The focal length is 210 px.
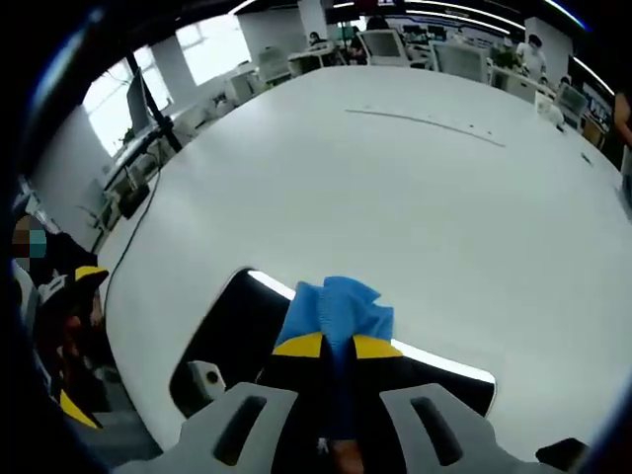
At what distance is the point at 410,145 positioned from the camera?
0.241 metres

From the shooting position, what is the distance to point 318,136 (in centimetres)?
29.2

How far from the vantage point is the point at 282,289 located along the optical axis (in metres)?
0.156

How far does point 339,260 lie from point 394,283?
0.157 ft

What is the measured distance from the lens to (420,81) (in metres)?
0.449

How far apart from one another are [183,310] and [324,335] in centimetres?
15.8

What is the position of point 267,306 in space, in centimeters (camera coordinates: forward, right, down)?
(15.0, -4.7, 5.0)

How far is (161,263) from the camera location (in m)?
0.210

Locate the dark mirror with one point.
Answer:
(237, 326)

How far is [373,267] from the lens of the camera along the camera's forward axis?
15.8cm

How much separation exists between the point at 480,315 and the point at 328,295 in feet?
0.377

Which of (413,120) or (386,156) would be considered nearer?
(386,156)

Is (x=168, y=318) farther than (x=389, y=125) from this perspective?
No

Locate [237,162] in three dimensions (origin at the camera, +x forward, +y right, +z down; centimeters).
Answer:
(30.0, -14.8, -13.1)

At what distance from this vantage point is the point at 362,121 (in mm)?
301

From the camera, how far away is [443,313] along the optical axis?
126 millimetres

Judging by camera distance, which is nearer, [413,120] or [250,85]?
[413,120]

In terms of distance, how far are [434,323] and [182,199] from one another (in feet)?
1.240
